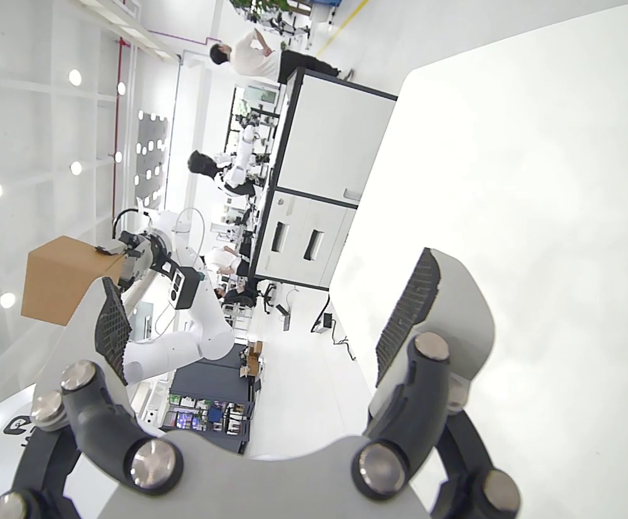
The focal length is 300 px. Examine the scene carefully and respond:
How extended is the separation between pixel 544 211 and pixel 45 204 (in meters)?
5.438

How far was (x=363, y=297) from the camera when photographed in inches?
26.97

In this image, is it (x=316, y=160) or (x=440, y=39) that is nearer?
(x=316, y=160)

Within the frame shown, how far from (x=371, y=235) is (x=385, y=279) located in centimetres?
14.0

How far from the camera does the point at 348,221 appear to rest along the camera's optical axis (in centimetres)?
115.7

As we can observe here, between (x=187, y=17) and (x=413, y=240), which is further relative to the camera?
(x=187, y=17)

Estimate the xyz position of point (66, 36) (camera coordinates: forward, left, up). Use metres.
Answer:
(3.607, 3.476, 3.183)

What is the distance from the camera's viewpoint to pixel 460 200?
46.7cm

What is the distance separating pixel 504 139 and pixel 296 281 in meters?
0.941

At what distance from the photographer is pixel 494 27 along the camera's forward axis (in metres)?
1.391

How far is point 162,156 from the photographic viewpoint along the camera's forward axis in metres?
6.018

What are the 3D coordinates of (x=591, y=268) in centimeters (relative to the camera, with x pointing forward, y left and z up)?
(28.1, -24.5, -0.8)

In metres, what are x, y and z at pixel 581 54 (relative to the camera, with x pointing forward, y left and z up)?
(0.318, -0.281, 0.213)

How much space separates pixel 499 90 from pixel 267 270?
0.963m

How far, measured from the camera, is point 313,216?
113.5cm

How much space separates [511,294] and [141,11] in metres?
7.794

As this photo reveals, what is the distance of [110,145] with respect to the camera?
5.171m

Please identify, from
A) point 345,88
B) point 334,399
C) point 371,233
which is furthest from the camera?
point 334,399

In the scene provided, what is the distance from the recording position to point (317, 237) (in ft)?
3.875

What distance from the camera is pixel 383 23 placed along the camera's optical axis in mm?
2746

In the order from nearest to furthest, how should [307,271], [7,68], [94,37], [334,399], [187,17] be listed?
[307,271], [334,399], [7,68], [94,37], [187,17]

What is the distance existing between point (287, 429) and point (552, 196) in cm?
357.2

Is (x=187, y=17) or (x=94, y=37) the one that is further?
(x=187, y=17)
